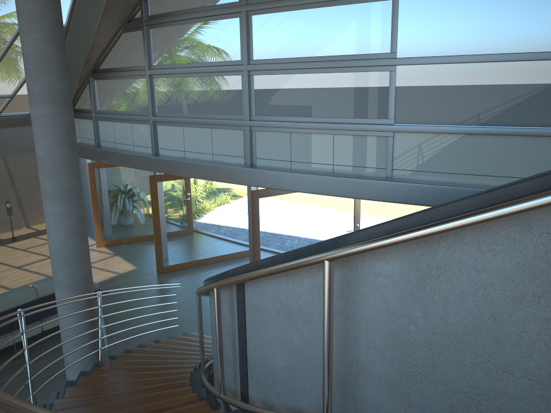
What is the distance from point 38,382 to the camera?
6.29m

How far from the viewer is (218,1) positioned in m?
8.14

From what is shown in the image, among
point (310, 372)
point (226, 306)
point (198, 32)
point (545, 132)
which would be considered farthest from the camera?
point (198, 32)

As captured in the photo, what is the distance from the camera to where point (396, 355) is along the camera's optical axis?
1.83 meters

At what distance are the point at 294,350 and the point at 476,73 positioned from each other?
5.17m

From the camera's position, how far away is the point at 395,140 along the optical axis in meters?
6.95

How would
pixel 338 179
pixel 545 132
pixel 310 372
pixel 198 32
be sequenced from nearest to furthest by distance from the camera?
pixel 310 372
pixel 545 132
pixel 338 179
pixel 198 32

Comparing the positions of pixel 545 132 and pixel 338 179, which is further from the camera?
pixel 338 179

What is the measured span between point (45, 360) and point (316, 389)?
18.9 feet

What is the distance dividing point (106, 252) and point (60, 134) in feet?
22.6

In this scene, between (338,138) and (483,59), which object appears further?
(338,138)

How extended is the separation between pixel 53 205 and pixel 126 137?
6.08 meters

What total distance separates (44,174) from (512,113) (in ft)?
17.7

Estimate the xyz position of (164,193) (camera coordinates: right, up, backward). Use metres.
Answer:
(-2.13, 0.24, -9.56)

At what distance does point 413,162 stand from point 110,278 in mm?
6123

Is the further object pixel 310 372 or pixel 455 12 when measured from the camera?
pixel 455 12

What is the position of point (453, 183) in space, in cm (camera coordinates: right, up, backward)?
(236, 31, -661)

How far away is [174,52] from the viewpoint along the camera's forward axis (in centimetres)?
904

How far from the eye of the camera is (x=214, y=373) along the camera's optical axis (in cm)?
398

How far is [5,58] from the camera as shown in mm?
9166

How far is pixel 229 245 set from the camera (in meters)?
10.5

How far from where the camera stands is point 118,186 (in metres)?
11.4

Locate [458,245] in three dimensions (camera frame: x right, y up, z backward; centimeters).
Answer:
(58, -12, -157)
